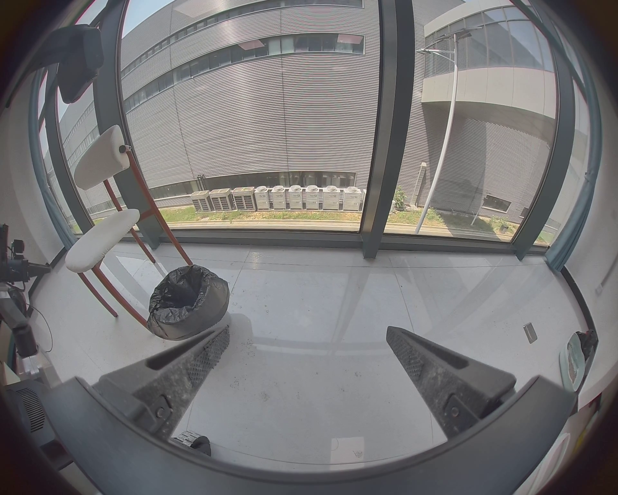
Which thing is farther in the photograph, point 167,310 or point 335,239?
point 335,239

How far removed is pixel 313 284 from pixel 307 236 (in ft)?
0.727

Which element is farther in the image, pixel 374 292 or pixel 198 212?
pixel 198 212

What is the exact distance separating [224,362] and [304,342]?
8.75 inches

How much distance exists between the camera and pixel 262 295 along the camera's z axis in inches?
20.83

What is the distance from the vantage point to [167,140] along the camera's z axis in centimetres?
47.8

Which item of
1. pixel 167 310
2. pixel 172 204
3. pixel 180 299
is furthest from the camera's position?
pixel 172 204

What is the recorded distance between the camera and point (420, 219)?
638 millimetres

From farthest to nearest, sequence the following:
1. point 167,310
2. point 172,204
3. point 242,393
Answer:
point 172,204
point 167,310
point 242,393

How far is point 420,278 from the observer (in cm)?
56.0

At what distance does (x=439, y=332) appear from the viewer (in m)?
0.392

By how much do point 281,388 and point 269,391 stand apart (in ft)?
0.097

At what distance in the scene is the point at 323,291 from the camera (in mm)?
539

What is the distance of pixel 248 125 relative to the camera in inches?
18.24

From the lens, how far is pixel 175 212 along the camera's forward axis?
0.728m

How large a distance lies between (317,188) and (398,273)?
444mm

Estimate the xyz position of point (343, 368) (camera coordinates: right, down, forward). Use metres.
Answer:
(0.089, 0.297, 0.355)

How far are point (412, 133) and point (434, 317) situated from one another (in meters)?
0.603

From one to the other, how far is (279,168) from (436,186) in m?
0.616

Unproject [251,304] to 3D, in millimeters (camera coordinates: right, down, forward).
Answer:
(-179, 178, 504)

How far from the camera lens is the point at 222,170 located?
0.572 m

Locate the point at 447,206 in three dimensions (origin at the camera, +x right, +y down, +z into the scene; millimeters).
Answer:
(608, -182, 584)

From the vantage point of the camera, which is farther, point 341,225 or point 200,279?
point 341,225
